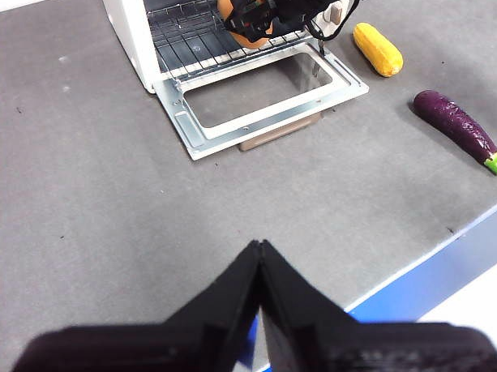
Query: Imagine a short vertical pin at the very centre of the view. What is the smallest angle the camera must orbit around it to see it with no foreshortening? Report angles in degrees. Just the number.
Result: 59
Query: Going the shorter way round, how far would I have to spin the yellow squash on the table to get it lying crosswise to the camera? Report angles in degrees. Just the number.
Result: 65
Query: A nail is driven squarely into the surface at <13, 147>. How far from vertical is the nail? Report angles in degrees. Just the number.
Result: 0
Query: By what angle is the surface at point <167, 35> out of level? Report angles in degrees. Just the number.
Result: 3
